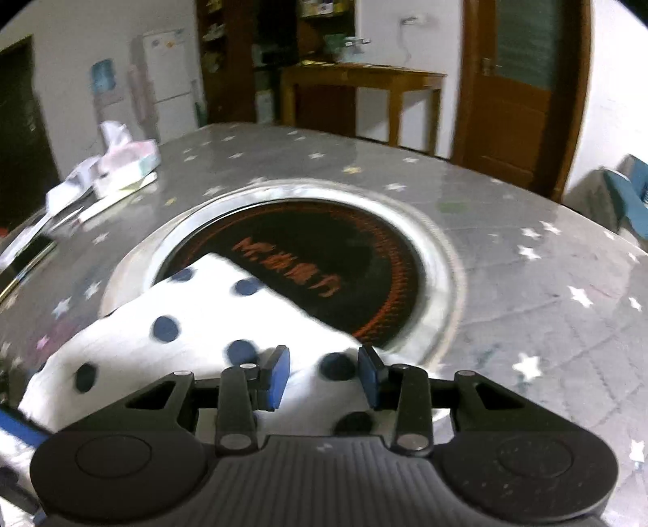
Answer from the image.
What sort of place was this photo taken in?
A room in a home
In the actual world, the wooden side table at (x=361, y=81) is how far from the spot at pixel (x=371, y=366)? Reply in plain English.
Close to 154.3 centimetres.
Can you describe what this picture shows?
A black gripper is in front of a white cloth with dark dots, which partly covers a round black panel set in a grey table with a star pattern, with a wooden table and a door in the background.
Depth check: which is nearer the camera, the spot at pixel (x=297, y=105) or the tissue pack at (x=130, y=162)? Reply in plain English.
the tissue pack at (x=130, y=162)
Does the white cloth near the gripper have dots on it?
Yes, it has dark dots on it.
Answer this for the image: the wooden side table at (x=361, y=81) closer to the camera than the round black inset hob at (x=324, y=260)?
No
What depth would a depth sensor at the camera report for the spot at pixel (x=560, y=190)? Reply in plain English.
About 146.0 centimetres.
